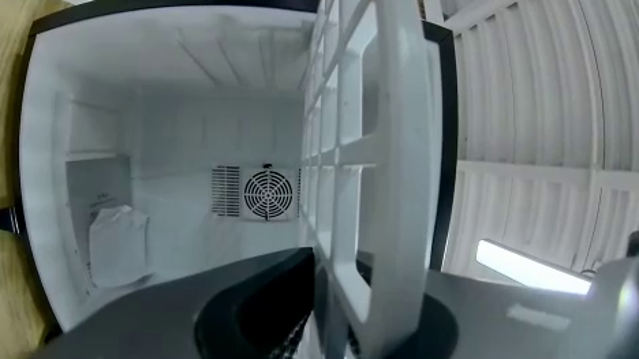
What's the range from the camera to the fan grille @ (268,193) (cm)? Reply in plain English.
The distance between the lens and the fan grille @ (268,193) is 32.3 centimeters.
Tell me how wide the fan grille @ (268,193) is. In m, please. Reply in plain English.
The real-world width of the fan grille @ (268,193) is close to 0.078 meters.
